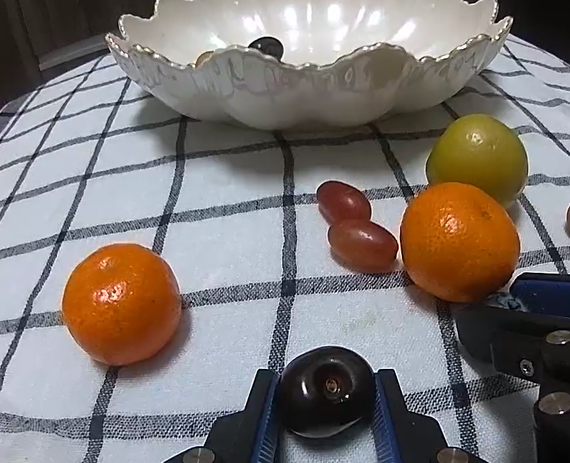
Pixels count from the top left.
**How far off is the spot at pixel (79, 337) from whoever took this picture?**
12.3cm

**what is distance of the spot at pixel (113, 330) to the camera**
12.2cm

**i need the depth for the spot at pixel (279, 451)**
11.1cm

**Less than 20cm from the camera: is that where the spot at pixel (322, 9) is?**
no

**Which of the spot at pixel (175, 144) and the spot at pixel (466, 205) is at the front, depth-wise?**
the spot at pixel (466, 205)

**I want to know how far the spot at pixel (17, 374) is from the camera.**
13.8cm

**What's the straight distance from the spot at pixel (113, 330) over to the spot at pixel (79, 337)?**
1.4cm

